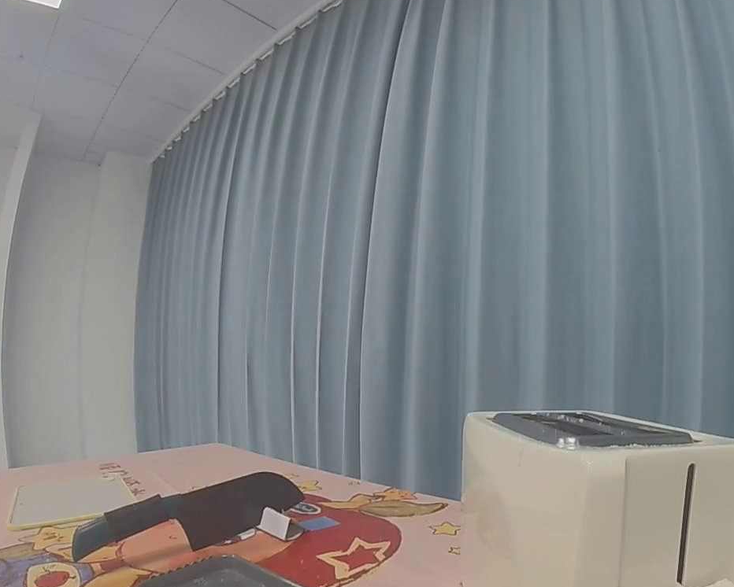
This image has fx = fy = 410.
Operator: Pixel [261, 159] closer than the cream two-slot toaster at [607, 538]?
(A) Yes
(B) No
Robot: (B) No
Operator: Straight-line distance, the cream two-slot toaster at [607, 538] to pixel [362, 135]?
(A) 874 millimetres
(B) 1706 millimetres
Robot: (B) 1706 millimetres
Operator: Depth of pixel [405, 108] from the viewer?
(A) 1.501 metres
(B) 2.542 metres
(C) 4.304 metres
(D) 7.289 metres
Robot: (A) 1.501 metres
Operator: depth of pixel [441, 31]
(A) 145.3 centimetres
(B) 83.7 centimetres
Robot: (A) 145.3 centimetres
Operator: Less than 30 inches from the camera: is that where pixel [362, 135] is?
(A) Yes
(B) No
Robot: (B) No
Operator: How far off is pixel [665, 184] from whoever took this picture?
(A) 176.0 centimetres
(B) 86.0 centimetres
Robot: (B) 86.0 centimetres
